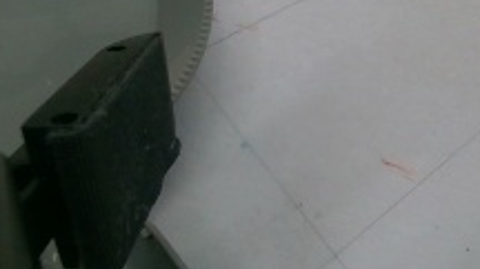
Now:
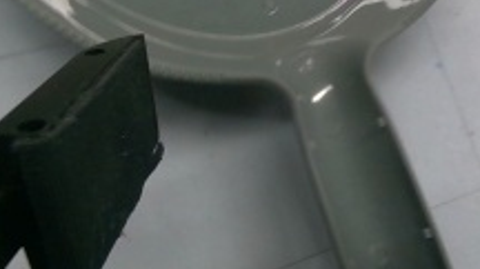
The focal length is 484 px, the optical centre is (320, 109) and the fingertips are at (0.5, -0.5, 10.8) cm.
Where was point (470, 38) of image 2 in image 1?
[271, 108]
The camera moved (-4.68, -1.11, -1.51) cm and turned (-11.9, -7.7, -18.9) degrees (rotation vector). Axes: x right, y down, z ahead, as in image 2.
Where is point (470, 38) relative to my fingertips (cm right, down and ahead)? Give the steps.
Match in image 1: (271, 108)
Lens distortion: small
With the camera's turn undone = (271, 108) rotated by (11.9, 7.7, 18.9) degrees = (355, 2)
Disparity in x = 355 - 470 = -115 px
Pixels from centre = 355 - 320 = 35 px
Depth = (focal length * move right - pixels from centre * move ahead) / disparity = (484 * (-4.68) - 35 * (-1.51)) / (-115) = (-2265.12 - (-52.85)) / (-115) = -2212.27 / (-115) = 19.2 cm
Right of the camera = (x - centre x) * depth / focal length = (470 - 320) * 19.2 / 484 = 6.0 cm
Down from the camera = (y - centre y) * depth / focal length = (38 - 109) * 19.2 / 484 = -2.8 cm
Offset = (right, down, depth) - fingertips = (6.0, -2.8, 19.2) - (0.5, -0.5, 10.8) = (5.5, -2.3, 8.4) cm
Between the fingers? no
